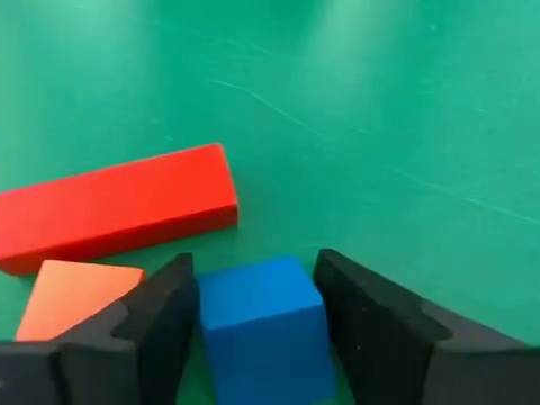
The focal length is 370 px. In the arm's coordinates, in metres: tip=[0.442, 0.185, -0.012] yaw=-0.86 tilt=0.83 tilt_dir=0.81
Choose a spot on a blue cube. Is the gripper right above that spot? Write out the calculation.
Blue cube: at (259, 317)
Spot straight below the gripper: (254, 266)
Error right in the picture ≈ 0.001 m
Error up in the picture ≈ -0.017 m
Picture right, in the arm's axes = (cos(yaw), sin(yaw)) = (cos(-0.86), sin(-0.86)) = (0.652, -0.758)
Picture up, in the arm's axes = (-sin(yaw), cos(yaw)) = (0.758, 0.652)
Move = error right × picture right + error up × picture up = 0.001 × (0.652, -0.758) + (-0.017) × (0.758, 0.652) = (-0.012, -0.012) m
Goal = tip + move = (0.442, 0.185) + (-0.012, -0.012) = (0.430, 0.173) m
Length of the move = √((-0.012)² + (-0.012)²) = 0.017 m
Lined up (within 0.02 m)? 0.017 < 0.02, so yes
